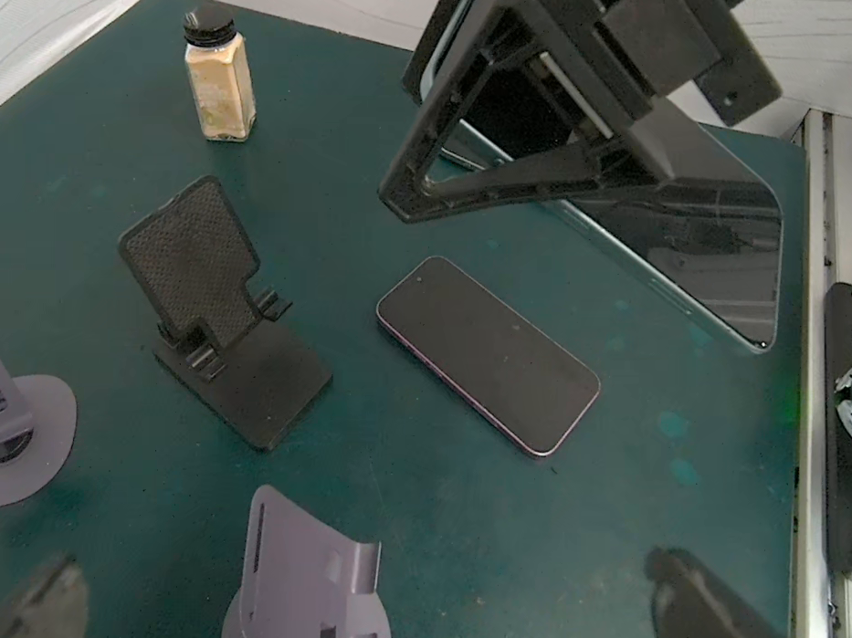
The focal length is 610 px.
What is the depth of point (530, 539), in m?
0.343
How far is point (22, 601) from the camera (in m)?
0.079
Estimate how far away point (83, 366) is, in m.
0.423
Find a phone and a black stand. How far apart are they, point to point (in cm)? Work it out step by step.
Phone: at (482, 348), depth ≈ 41.4 cm
Black stand: at (257, 374), depth ≈ 40.6 cm
Offset across the image ≈ 15.1 cm
Depth offset = 41.4 - 40.6 = 0.8 cm
Distance = √(offset across the image² + depth offset²) = √(15.1² + 0.8²) = 15.1 cm
